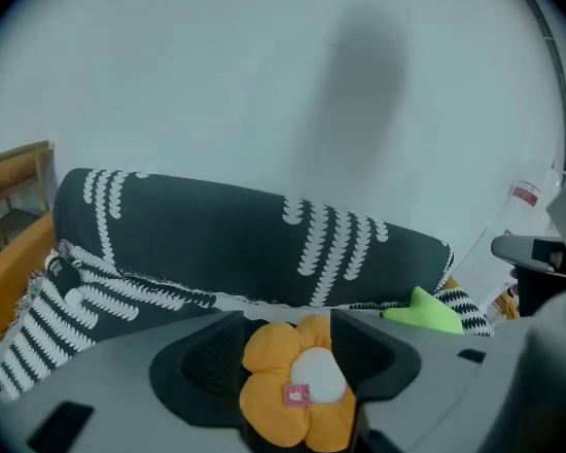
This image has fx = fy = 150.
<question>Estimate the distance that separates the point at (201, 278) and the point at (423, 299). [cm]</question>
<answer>Approx. 73.8 centimeters</answer>
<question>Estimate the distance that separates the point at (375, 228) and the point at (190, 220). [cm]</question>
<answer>Approx. 48.4 centimeters</answer>
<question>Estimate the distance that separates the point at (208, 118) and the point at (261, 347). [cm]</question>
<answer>Approx. 51.2 centimeters</answer>
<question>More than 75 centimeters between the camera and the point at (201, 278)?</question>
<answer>No</answer>
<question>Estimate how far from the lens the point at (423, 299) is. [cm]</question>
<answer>Approx. 40.6 centimeters</answer>
